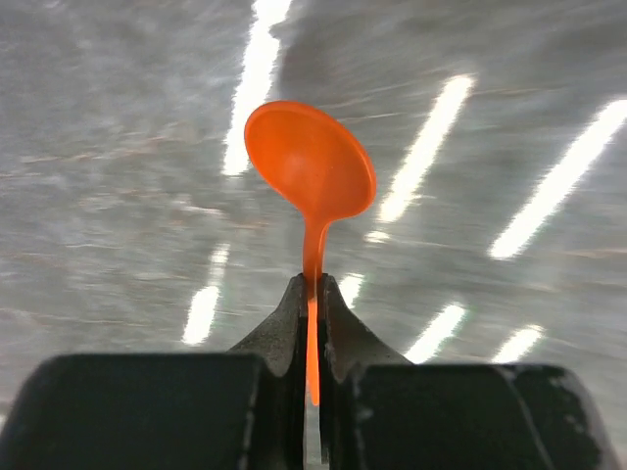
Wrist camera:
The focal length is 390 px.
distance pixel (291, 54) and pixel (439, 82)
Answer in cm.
Just about 5 cm.
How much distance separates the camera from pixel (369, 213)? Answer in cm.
Its depth is about 17 cm.
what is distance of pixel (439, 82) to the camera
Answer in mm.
The depth is 136 mm.
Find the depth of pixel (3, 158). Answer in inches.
6 in, roughly.
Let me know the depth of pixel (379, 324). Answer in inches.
Maybe 8 in.
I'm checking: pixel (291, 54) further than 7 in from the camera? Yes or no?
no
